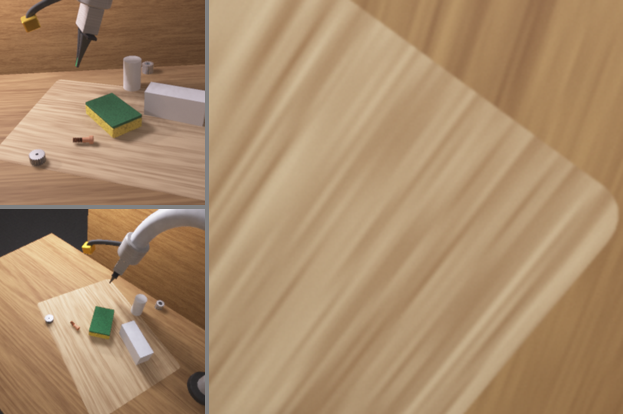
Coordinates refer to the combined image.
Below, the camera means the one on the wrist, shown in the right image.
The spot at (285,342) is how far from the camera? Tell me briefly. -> Close to 7.1in.
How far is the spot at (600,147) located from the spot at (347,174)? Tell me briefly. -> I'd say 2.9in.
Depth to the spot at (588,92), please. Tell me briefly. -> The camera is 6.8in from the spot at (588,92).
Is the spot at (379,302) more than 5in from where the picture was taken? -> yes
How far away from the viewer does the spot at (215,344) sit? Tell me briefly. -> The depth is 7.0in.
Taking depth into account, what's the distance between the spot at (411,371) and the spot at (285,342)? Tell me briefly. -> About 1.6in, straight-line.
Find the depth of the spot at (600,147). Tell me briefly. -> Somewhere near 7.0in.
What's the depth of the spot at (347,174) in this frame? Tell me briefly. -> Roughly 6.6in.
